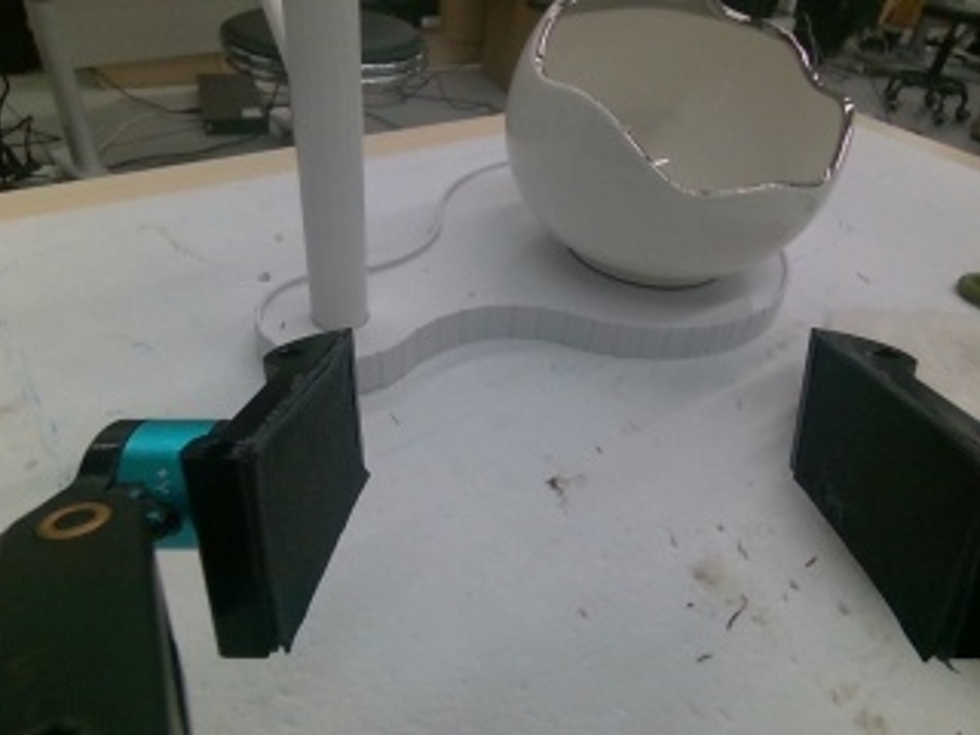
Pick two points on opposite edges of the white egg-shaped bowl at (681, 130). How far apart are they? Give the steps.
True size ≈ 12.3 cm
Edge pixels: (516, 72), (818, 208)
Size in pixels = √((818 - 516)² + (208 - 72)²) = 331 px
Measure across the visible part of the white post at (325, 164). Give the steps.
True size ≈ 1.9 cm
Edge pixels: (299, 165), (363, 163)
Size in pixels = √((363 - 299)² + (165 - 163)²) = 64 px
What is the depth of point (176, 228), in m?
0.30
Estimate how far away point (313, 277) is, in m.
0.23
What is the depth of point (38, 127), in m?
1.70
